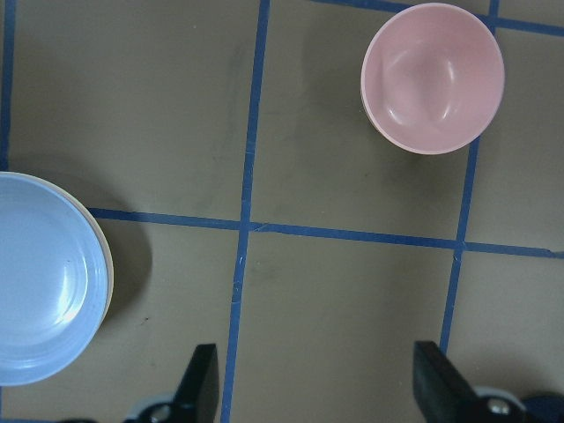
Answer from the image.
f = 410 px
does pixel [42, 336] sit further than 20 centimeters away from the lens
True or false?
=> true
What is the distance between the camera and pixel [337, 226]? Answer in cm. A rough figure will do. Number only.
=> 44
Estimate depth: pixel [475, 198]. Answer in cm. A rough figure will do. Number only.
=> 45
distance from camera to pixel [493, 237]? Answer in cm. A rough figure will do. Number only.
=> 45
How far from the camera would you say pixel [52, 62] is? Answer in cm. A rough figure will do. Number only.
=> 40
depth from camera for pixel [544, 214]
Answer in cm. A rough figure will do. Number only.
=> 45
